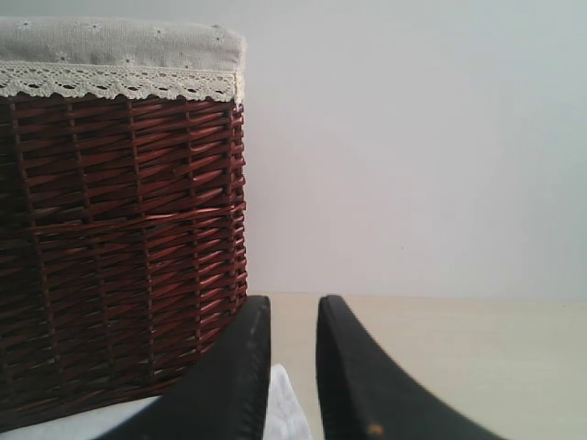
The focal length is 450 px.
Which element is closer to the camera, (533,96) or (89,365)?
(89,365)

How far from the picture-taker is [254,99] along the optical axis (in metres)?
0.57

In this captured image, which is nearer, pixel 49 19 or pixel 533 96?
pixel 49 19

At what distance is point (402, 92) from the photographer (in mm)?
557

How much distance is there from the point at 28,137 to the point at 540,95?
1.771 ft

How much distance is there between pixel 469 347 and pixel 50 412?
0.43 meters

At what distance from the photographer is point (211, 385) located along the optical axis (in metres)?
0.07

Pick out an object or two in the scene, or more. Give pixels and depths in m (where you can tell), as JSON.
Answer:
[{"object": "table", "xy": [458, 339], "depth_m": 0.546}, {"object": "T-shirt", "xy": [280, 409]}]

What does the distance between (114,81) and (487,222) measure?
19.58 inches

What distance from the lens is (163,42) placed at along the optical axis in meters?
0.32

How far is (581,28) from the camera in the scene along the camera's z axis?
52.0 centimetres

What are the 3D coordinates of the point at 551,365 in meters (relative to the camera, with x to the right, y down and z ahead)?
(0.282, 0.180, 0.495)

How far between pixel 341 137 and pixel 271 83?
111mm

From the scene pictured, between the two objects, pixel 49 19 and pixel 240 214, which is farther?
pixel 240 214

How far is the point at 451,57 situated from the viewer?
53.9 centimetres

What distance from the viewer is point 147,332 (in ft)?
1.23

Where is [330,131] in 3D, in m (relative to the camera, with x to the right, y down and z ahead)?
(0.050, -0.088, 0.579)

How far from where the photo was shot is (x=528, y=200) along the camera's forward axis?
59.4 cm
